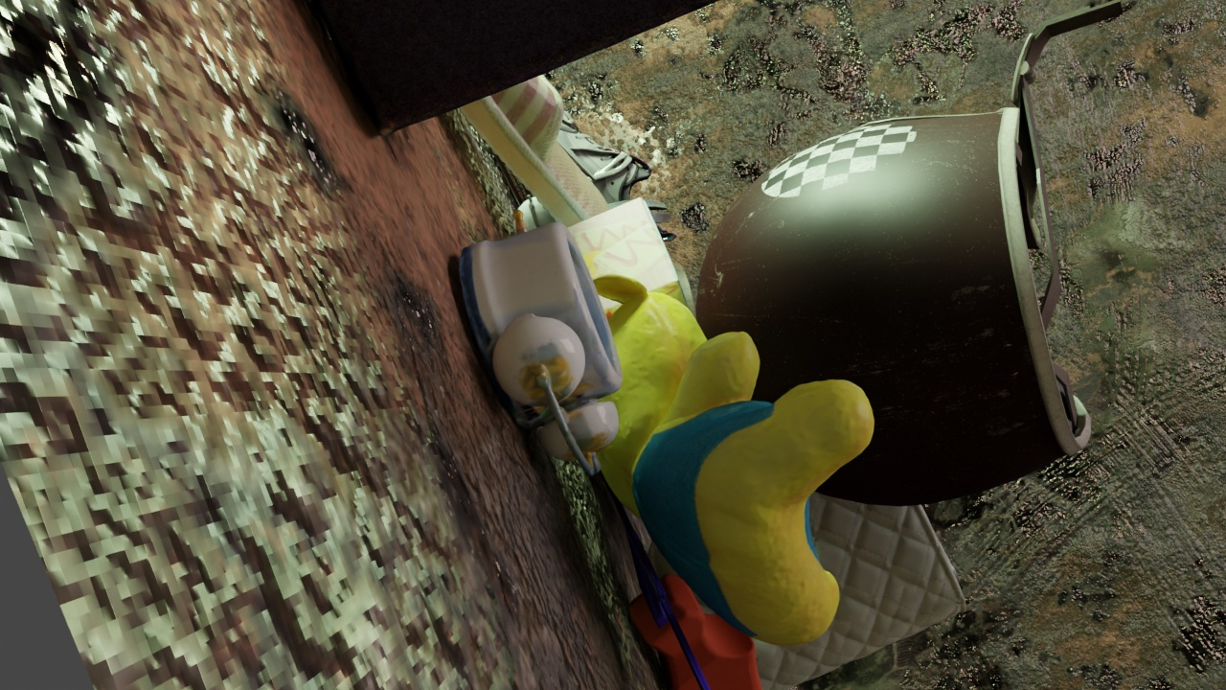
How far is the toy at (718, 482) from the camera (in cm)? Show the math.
Edge pixels: (597, 278), (813, 641)
Real size ≈ 21.5 cm
Size in the image = √((813 − 597)² + (641 − 278)²) = 422 px
Focal length ≈ 880 px
Depth = focal length × real size ÷ size in the image = 880 × 21.5 ÷ 422 = 44.8 cm
